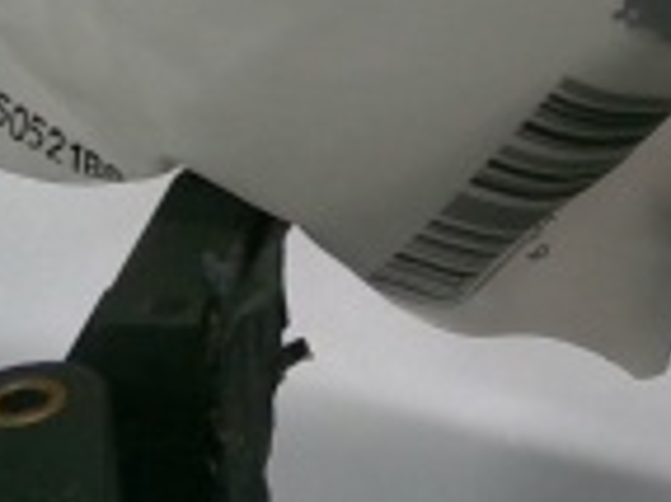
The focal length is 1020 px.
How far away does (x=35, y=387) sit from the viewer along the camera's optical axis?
74mm

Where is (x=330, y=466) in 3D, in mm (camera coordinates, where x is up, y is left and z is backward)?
(-34, 0, -164)

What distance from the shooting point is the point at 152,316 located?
0.075 m

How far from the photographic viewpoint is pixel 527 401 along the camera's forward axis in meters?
0.166

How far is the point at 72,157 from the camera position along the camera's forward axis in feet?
0.324

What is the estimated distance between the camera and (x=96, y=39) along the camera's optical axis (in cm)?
8.3

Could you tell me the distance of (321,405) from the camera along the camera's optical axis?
0.174m

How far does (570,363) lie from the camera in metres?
0.170

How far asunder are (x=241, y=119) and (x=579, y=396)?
10.2cm

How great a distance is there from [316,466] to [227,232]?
0.280 ft

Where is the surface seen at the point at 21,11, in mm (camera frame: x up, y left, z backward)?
(20, 27, -87)

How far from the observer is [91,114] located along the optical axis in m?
0.091

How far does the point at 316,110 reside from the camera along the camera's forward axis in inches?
3.06

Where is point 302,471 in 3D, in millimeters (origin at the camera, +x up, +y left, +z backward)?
(-34, 5, -164)
